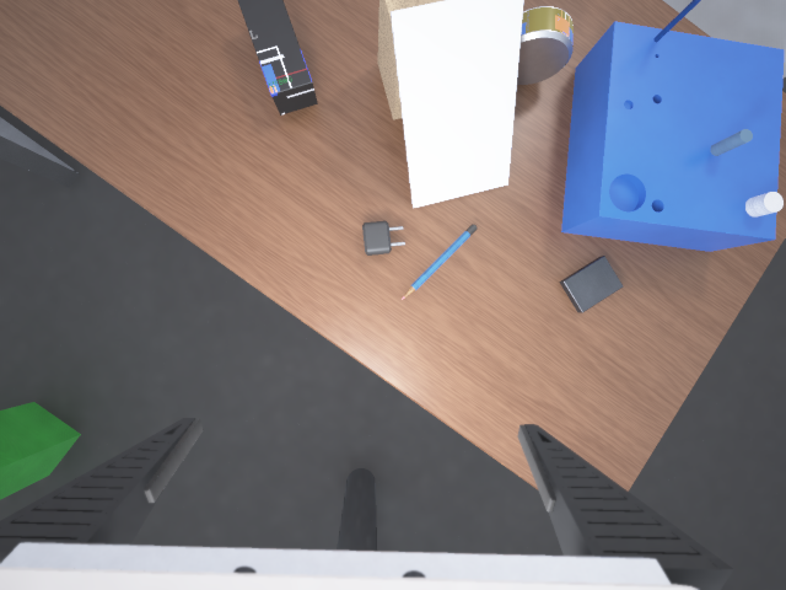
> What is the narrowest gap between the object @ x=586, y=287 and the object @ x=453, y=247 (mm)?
123
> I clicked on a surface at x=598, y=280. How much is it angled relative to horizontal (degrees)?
0
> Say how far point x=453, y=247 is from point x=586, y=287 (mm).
171
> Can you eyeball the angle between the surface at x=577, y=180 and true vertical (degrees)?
0
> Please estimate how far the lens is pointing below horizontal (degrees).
85
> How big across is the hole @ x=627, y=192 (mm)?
41
